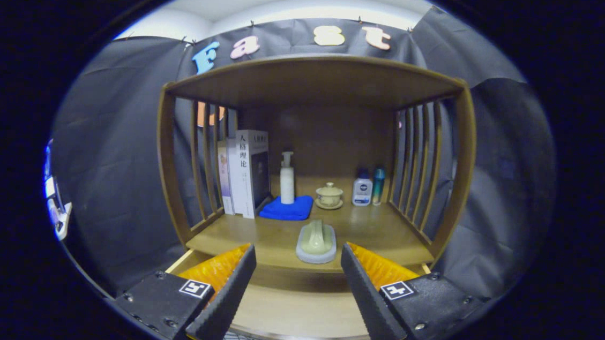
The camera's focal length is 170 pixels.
Question: I need to know which is nearer the camera, the spot at (386,205) or the spot at (274,81).
Answer: The spot at (274,81).

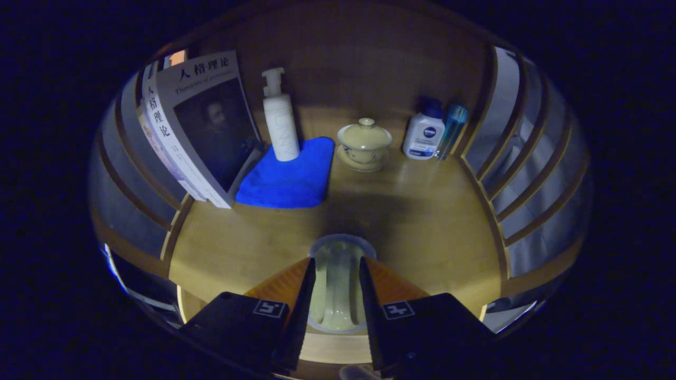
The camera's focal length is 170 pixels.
Question: I need to know which is nearer the camera, the spot at (286,290) or the spot at (388,266).
Answer: The spot at (286,290).

